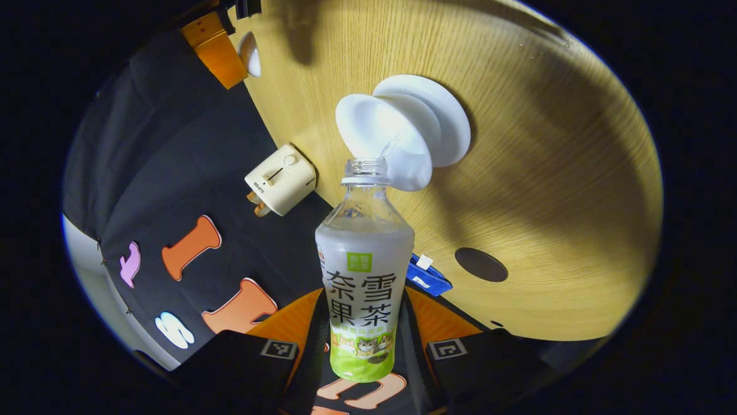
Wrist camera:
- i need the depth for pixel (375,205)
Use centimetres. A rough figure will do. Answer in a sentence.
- Seen from the camera, pixel (375,205) lies at a depth of 12 centimetres.
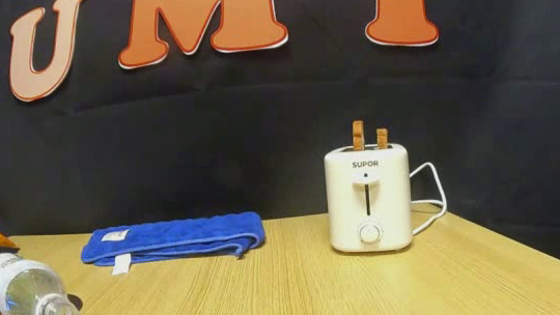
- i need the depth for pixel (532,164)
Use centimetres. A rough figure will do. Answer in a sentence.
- Seen from the camera, pixel (532,164) lies at a depth of 67 centimetres.
